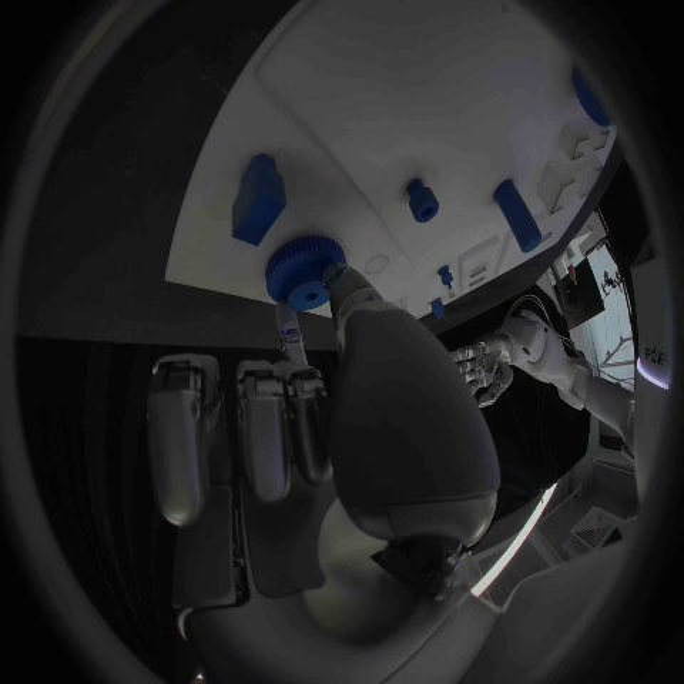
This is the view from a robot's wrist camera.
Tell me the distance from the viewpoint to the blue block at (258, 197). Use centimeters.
5.5
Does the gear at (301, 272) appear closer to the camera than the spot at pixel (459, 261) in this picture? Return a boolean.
true
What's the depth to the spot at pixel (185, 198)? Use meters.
0.064
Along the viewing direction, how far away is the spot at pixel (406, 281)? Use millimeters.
211
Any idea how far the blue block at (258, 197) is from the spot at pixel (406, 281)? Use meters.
0.190
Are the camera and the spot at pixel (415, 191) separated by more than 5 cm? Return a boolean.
true
